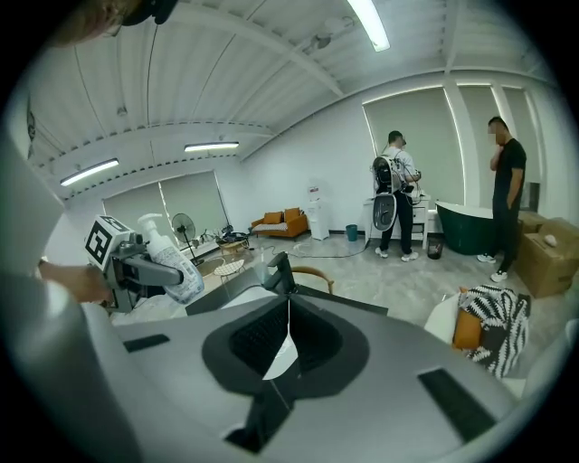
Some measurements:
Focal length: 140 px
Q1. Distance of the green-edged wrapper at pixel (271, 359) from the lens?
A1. Not found.

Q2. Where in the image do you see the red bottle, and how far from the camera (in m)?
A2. Not in this picture.

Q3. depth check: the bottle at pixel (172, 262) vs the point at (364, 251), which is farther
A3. The point at (364, 251).

